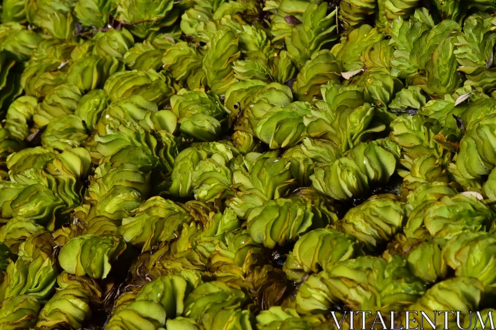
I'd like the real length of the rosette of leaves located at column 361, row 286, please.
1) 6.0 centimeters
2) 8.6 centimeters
1)
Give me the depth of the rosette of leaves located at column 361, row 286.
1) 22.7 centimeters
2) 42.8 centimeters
2)
